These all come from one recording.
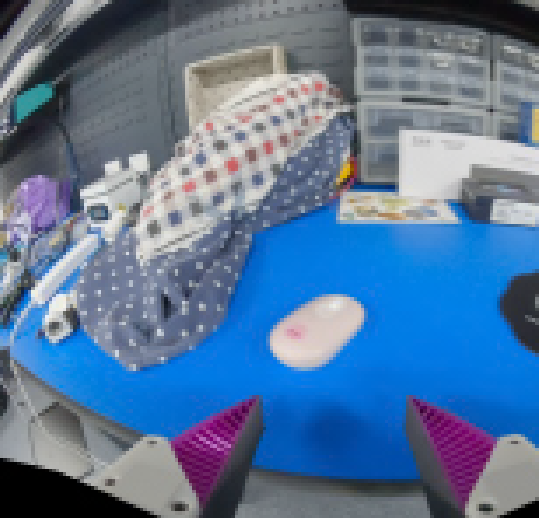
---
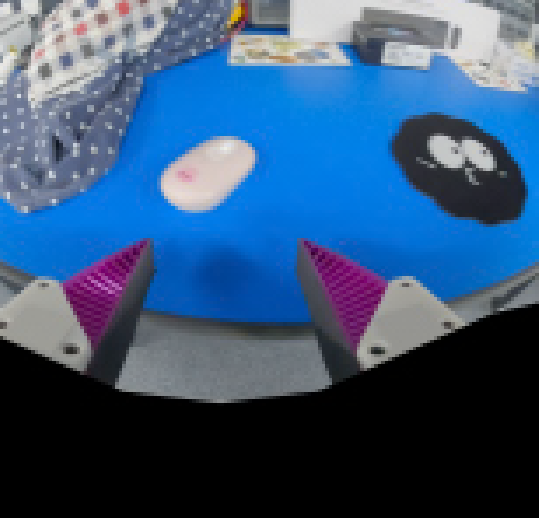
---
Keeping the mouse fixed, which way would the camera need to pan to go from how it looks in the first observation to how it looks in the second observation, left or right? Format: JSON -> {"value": "right"}
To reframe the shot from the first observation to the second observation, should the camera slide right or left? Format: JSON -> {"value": "right"}
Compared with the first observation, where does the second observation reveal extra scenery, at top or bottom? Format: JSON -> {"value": "bottom"}
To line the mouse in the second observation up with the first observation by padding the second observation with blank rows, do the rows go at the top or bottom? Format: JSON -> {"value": "top"}
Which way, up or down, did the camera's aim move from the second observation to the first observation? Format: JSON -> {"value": "up"}
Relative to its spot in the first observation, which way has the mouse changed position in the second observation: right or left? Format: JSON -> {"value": "left"}
